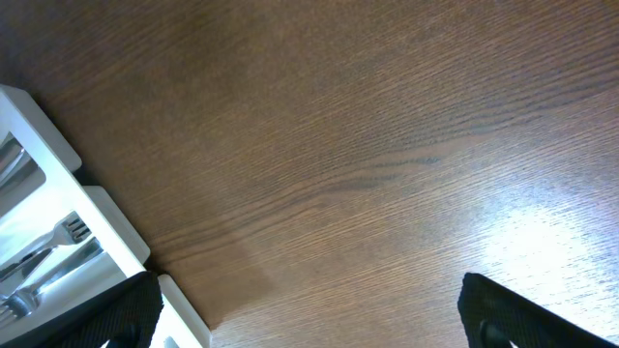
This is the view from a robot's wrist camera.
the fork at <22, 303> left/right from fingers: 0.301 m to the left
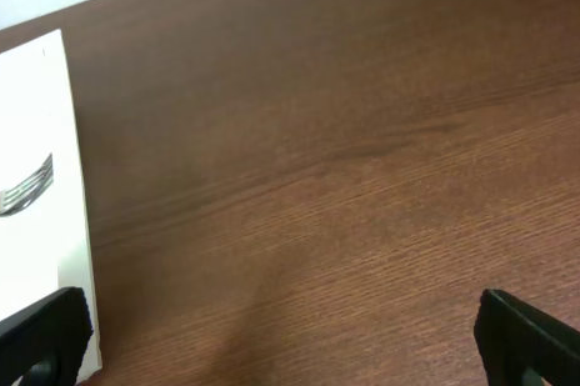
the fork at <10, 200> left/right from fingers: 0.210 m to the left
